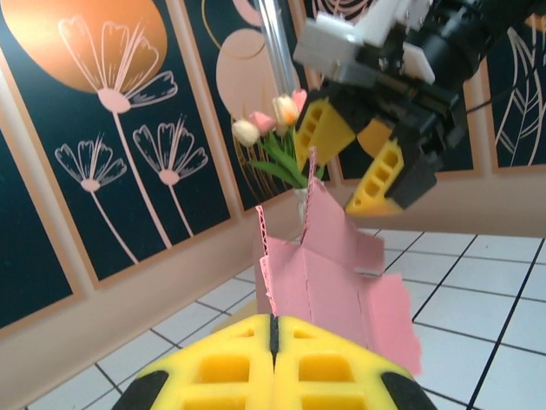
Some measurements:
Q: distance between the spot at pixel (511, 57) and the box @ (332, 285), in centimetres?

Roughly 61.2cm in a straight line.

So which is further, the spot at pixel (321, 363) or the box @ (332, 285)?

The box @ (332, 285) is the farther one.

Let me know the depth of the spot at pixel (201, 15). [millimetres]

It's about 750mm away.

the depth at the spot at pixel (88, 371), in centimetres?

Estimated at 53.7cm.

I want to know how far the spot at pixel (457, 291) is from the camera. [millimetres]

493mm.

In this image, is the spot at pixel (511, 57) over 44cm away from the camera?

yes

